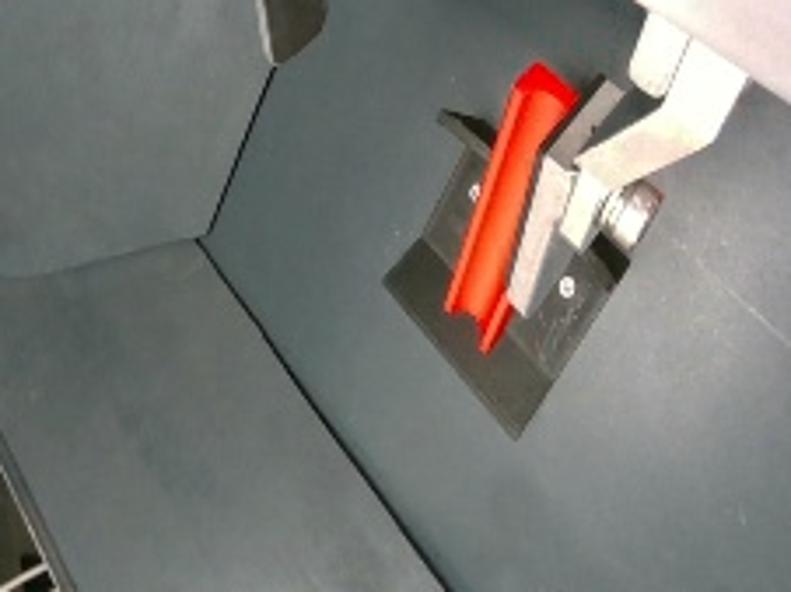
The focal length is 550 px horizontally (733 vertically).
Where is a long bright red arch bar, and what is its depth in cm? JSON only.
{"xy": [540, 99], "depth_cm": 26.2}
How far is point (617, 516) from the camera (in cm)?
35.4
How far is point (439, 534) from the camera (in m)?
0.42
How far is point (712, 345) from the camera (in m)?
0.32
